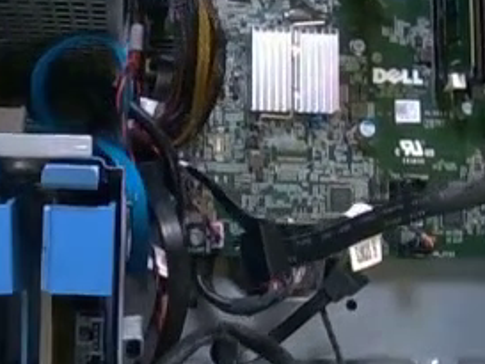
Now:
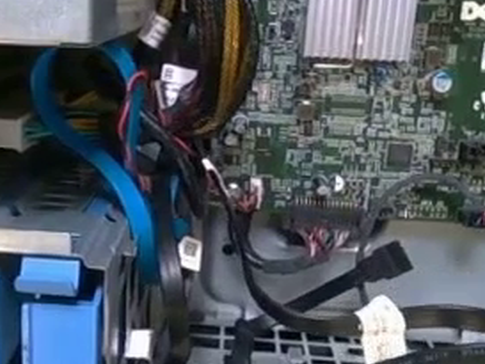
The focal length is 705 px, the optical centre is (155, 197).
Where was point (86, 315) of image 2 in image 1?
[104, 216]
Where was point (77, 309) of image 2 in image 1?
[96, 211]
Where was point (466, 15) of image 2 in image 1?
[377, 78]
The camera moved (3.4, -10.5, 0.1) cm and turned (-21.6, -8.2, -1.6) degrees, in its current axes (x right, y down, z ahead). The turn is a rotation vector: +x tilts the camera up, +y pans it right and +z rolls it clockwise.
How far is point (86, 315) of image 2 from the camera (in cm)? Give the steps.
Same point in image 1: (104, 216)
Lens distortion: small
Corrected for the turn = (104, 216) rotated by (21.6, 8.2, 1.6) degrees = (210, -61)
Disparity in y = -61 - 315 = -376 px
Pixels from centre = -61 - 197 = -258 px
Depth = (focal length * move down - pixels from centre * move ahead) / disparity = (705 * (-10.5) - (-258) * 0.1) / (-376) = (-7402.5 - (-25.8)) / (-376) = -7376.7 / (-376) = 19.6 cm
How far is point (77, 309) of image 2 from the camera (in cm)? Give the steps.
Same point in image 1: (96, 211)
Lens distortion: small
Corrected for the turn = (96, 211) rotated by (21.6, 8.2, 1.6) degrees = (201, -67)
Disparity in y = -67 - 309 = -376 px
Pixels from centre = -67 - 197 = -264 px
Depth = (focal length * move down - pixels from centre * move ahead) / disparity = (705 * (-10.5) - (-264) * 0.1) / (-376) = (-7402.5 - (-26.4)) / (-376) = -7376.1 / (-376) = 19.6 cm
